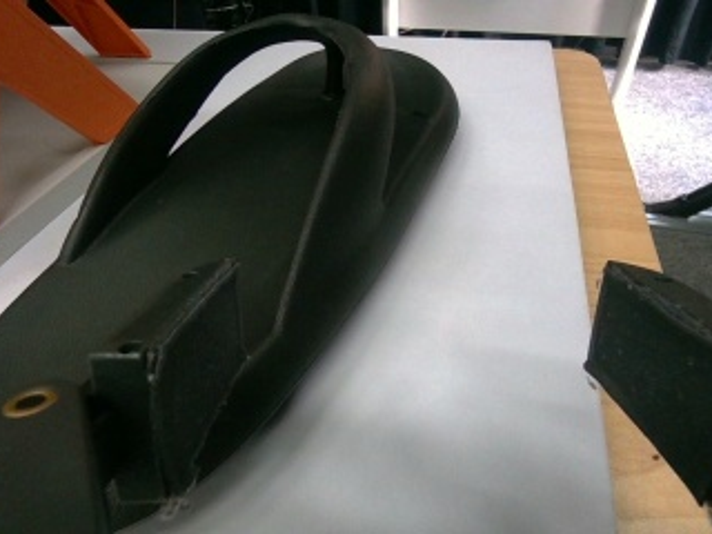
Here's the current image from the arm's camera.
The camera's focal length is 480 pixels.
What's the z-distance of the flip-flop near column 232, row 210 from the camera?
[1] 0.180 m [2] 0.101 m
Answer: [1] 0.180 m
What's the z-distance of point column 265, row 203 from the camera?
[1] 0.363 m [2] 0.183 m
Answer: [2] 0.183 m
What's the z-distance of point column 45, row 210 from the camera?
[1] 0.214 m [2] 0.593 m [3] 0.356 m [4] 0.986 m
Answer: [1] 0.214 m
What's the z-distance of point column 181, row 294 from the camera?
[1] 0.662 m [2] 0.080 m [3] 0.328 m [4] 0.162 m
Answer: [2] 0.080 m
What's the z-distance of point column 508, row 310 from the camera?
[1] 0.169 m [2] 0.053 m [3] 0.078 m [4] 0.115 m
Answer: [1] 0.169 m
